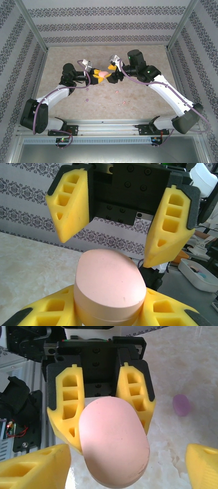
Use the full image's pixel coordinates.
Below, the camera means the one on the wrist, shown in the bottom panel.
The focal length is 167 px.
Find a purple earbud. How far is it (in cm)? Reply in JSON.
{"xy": [181, 405], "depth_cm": 43.6}
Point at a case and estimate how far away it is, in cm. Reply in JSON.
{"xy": [114, 442], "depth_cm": 9.9}
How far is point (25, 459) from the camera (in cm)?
7.2
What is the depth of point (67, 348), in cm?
14.1
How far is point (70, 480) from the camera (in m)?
0.378
